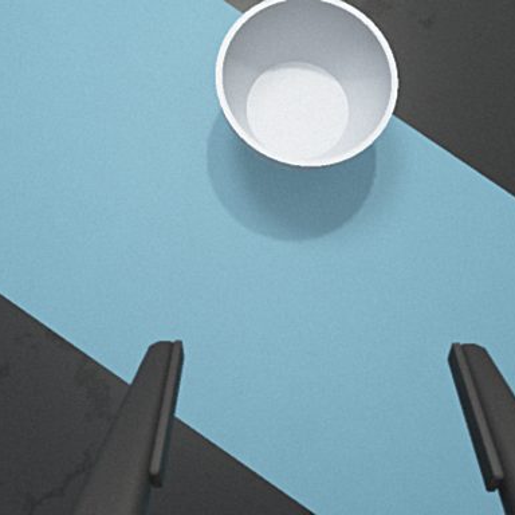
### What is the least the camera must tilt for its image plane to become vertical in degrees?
81

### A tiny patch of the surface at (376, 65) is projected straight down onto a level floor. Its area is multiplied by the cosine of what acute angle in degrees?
78

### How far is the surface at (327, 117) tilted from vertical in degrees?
90

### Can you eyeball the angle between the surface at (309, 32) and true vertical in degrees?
22

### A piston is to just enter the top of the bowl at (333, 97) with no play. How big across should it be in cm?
8.7

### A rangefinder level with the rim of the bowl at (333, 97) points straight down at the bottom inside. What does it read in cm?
4.0

